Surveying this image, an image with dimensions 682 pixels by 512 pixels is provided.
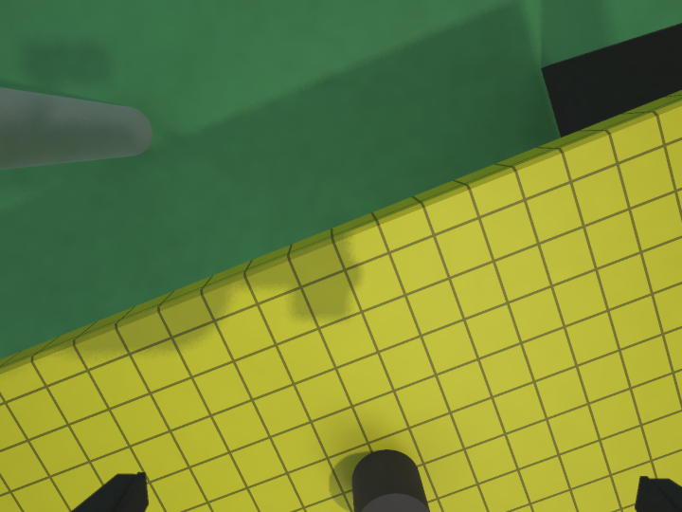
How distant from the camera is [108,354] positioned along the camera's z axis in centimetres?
24.8

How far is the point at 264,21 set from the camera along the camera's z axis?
937mm

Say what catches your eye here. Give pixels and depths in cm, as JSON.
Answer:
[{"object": "cylinder", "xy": [387, 484], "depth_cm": 23.8}]

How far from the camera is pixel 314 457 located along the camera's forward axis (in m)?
0.263

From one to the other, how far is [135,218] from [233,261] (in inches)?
7.98

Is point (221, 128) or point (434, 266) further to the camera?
point (221, 128)

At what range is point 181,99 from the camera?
37.90 inches

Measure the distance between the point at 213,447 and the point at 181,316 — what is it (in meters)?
0.070

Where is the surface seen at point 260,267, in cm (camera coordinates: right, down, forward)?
(-3.7, 0.5, 24.2)

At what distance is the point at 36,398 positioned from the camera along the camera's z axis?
9.91 inches

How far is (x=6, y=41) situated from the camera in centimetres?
93.2

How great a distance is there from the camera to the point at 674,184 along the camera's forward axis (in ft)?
0.781

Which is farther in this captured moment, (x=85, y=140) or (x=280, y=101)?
(x=280, y=101)

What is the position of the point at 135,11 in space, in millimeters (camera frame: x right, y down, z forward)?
(-364, -433, 927)

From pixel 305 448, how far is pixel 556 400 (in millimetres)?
128

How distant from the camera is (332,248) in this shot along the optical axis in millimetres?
240

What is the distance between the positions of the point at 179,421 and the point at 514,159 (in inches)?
8.15

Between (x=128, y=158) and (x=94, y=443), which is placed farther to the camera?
(x=128, y=158)
